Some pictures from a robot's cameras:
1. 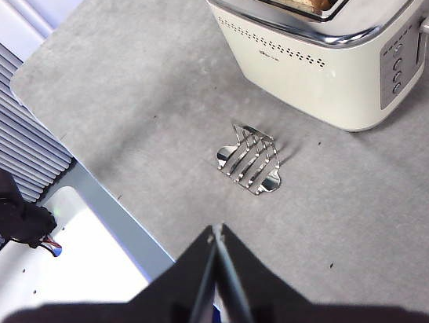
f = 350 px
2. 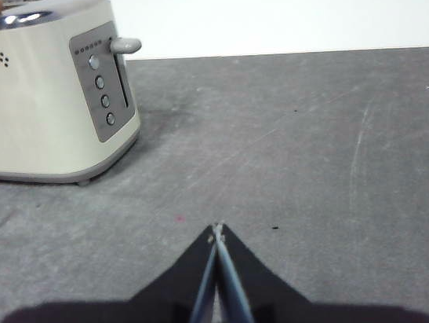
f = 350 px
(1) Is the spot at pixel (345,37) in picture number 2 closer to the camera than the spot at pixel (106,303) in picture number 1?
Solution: No
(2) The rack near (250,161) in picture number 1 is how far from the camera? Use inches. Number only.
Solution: 20.4
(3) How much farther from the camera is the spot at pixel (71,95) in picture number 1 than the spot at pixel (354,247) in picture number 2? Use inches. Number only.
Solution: 19.0
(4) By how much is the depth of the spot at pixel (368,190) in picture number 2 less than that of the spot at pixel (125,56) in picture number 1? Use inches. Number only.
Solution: 16.4
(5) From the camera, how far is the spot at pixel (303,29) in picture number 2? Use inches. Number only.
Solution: 27.9
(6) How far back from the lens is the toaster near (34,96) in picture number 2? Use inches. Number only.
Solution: 13.1
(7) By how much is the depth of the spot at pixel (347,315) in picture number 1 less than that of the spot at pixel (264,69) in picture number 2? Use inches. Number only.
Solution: 24.3
